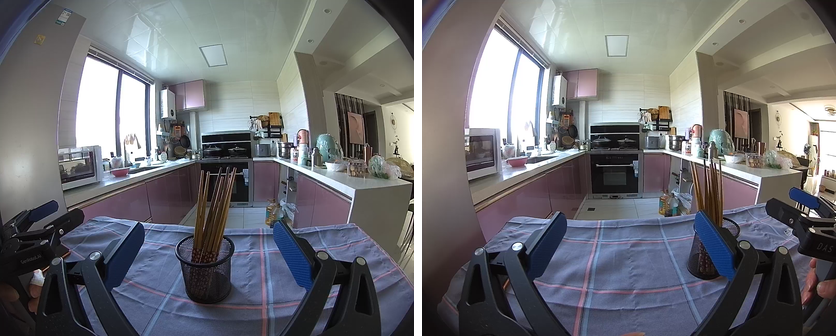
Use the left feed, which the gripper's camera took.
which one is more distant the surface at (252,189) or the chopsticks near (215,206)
That's the surface at (252,189).

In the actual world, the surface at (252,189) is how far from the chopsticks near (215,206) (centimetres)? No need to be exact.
Close to 222 cm.

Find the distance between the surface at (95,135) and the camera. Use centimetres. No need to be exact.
It's about 132 cm away.

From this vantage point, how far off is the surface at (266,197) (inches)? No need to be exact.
Looks like 93 in.

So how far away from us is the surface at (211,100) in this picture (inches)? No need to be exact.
Roughly 110 in.

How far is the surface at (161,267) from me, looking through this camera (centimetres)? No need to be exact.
About 29 cm from the camera.

